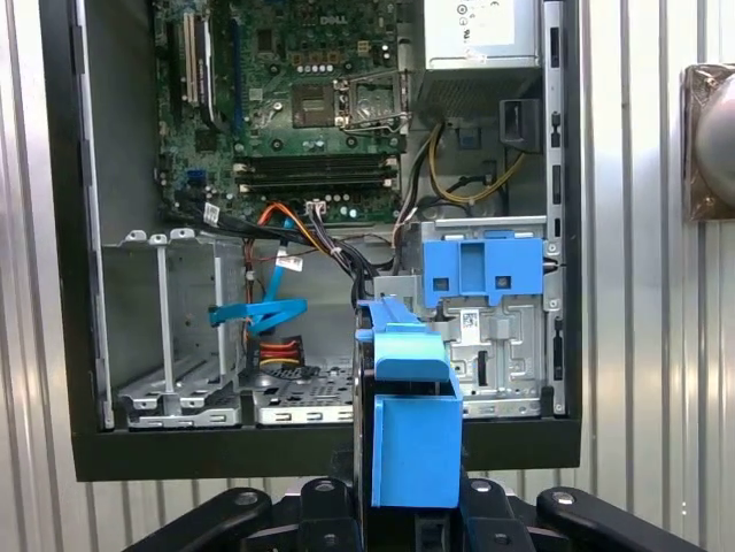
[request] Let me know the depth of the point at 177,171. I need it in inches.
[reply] 18.1 inches from the camera.
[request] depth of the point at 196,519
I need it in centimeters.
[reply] Somewhere near 9.9 centimeters.
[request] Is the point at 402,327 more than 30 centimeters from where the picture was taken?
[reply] no
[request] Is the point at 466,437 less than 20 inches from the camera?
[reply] yes
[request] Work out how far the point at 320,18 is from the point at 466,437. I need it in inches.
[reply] ~16.1 inches
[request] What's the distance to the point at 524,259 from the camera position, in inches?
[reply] Close to 12.2 inches.
